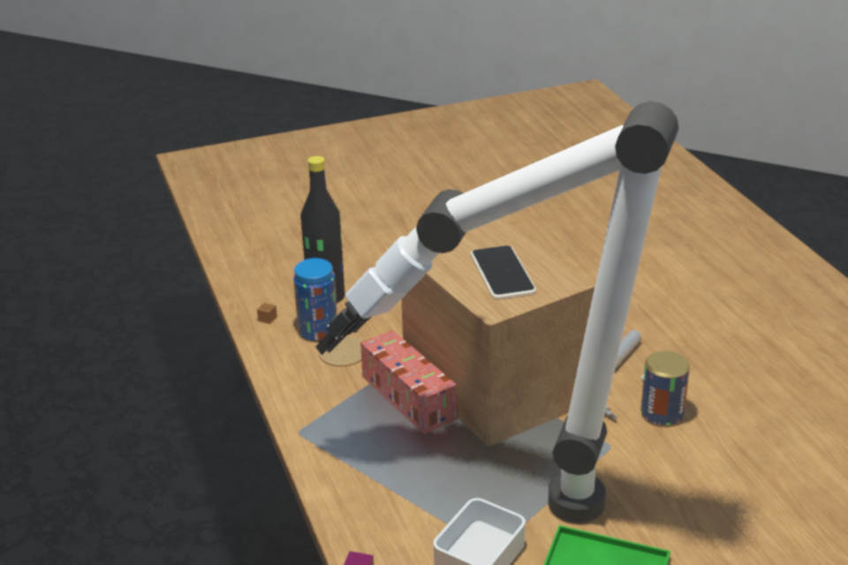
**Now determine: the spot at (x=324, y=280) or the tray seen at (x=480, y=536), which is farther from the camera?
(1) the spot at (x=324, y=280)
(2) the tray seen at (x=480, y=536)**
(1) the spot at (x=324, y=280)

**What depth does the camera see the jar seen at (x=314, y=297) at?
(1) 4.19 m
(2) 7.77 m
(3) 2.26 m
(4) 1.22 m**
(3) 2.26 m

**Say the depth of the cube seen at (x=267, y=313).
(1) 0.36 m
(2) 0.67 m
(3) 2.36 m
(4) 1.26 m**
(3) 2.36 m

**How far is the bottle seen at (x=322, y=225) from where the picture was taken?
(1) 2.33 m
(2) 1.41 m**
(1) 2.33 m

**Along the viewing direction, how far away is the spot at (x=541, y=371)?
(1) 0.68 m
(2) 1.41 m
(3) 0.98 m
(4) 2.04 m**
(4) 2.04 m

